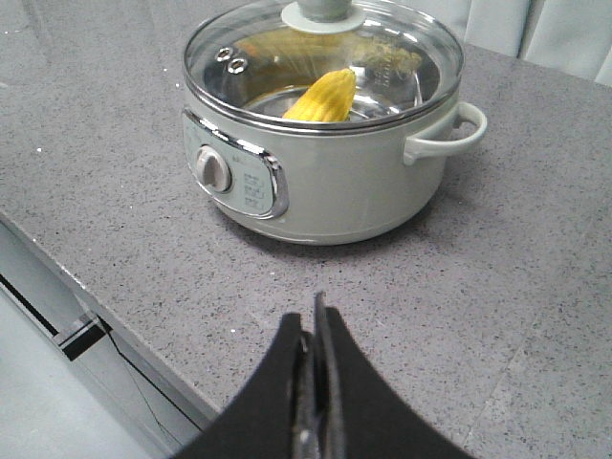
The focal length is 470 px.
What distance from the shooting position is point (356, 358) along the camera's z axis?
89mm

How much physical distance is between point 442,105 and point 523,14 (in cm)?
40.6

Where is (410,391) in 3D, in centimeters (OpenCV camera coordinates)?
(7.6, 12.2, 33.4)

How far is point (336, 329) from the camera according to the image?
0.101m

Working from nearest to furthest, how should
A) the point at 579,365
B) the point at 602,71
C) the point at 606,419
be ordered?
the point at 606,419 < the point at 579,365 < the point at 602,71

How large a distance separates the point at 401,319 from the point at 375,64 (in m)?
0.253

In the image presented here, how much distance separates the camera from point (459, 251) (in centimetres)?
42.7

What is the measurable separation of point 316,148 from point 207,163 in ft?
0.298

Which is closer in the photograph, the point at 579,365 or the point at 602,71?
the point at 579,365

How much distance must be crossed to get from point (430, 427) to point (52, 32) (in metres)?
0.869

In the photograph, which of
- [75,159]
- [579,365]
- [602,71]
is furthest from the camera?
[602,71]

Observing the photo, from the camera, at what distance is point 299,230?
0.388 m

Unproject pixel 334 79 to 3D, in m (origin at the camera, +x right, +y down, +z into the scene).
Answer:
(0.031, -0.137, 0.466)

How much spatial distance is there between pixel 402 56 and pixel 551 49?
33.7 centimetres

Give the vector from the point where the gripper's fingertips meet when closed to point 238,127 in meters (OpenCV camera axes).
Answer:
(-0.050, -0.098, 0.228)

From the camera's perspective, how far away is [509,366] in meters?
0.347

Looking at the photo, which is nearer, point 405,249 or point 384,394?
point 384,394

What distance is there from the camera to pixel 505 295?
15.46 inches

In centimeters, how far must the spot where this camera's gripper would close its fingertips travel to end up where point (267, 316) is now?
26.9

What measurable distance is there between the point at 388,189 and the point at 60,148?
38.7cm

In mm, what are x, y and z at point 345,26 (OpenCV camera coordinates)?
(33, -149, 368)

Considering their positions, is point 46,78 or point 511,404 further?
point 46,78

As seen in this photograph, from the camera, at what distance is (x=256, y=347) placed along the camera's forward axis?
0.360 metres

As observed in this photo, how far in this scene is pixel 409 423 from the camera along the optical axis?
0.226ft

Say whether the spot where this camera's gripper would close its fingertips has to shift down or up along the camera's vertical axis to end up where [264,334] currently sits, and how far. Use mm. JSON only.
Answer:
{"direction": "down", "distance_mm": 58}

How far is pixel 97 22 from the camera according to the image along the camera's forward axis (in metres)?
0.783

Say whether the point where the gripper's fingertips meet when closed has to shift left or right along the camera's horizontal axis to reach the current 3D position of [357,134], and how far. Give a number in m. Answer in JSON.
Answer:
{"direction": "right", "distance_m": 0.035}
